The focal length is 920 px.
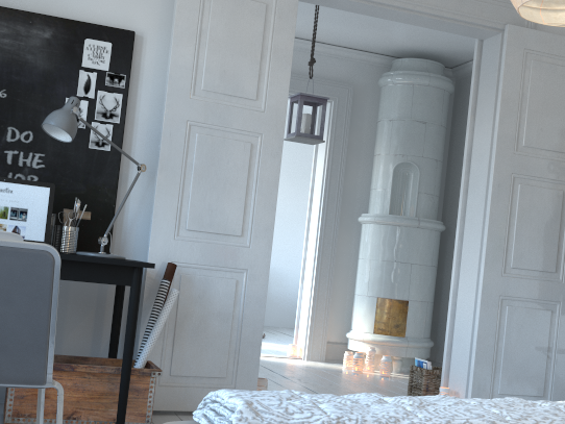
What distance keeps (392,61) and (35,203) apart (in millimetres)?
4690

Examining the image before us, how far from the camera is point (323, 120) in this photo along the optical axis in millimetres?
6536

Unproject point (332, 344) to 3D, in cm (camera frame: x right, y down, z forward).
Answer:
(45, 119, 825)

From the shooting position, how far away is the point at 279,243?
40.4 ft

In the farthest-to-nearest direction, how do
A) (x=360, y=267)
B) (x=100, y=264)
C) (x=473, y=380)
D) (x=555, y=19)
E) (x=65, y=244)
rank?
(x=360, y=267), (x=473, y=380), (x=65, y=244), (x=100, y=264), (x=555, y=19)

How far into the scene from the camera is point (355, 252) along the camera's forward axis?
837cm

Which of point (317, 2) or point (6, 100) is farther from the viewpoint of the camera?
point (317, 2)

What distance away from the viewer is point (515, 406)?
1522 mm

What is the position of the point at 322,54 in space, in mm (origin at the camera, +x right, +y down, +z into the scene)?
(362, -1406, 8312)

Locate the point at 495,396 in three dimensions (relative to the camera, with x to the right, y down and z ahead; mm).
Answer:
(1238, 1072, 5275)

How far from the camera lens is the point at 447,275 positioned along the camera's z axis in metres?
8.36

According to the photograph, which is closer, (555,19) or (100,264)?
(555,19)

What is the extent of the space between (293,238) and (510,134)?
283 inches

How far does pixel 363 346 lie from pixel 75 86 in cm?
404

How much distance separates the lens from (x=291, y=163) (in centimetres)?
1239

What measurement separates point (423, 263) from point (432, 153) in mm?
956

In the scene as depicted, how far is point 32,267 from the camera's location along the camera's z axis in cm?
233

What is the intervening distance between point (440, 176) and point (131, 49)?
4.02m

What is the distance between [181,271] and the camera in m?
4.71

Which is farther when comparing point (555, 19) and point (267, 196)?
point (267, 196)

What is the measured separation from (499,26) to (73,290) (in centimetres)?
284

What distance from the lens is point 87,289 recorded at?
4.71 meters

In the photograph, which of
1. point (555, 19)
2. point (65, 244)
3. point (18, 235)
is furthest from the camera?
point (65, 244)
